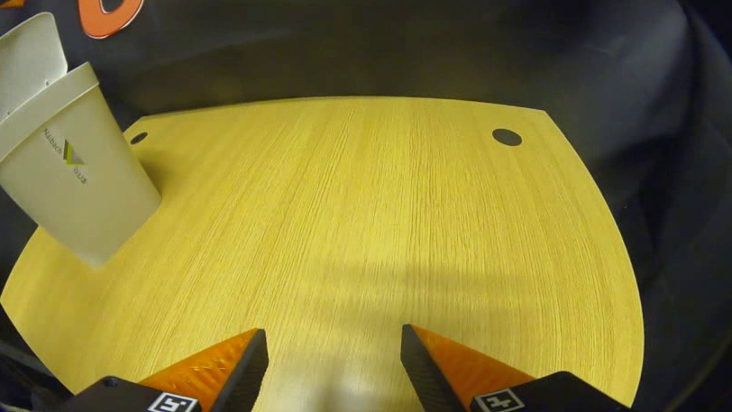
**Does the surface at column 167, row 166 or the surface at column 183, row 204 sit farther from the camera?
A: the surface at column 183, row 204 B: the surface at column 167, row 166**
B

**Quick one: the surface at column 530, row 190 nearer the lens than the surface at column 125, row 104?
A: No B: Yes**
B

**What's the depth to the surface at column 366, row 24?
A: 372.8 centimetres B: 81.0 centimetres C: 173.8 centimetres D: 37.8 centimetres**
D

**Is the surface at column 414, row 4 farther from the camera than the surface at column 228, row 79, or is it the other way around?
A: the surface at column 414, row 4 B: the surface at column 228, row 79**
B

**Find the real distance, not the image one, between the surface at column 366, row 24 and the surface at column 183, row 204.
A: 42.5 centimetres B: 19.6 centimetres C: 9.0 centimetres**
A

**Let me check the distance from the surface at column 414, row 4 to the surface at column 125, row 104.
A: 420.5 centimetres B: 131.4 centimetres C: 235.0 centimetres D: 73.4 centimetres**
D

